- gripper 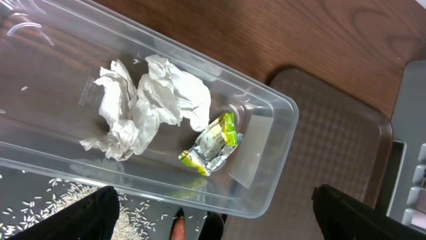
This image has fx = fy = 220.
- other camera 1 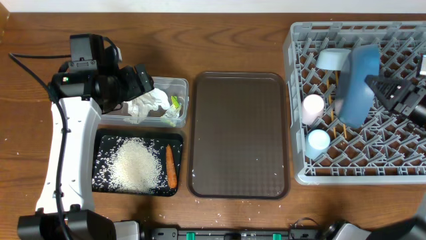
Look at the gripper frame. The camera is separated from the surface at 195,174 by 29.3 centimetres.
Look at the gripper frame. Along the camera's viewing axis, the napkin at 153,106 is 22.1 centimetres out.
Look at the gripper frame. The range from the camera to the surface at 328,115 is 37.2 centimetres.
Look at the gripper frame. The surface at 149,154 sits 27.3 centimetres from the camera.
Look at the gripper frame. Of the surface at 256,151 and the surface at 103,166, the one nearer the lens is the surface at 103,166.
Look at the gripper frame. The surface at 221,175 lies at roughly 31.0 centimetres from the camera.
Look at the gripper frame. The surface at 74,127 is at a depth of 24.5 centimetres.
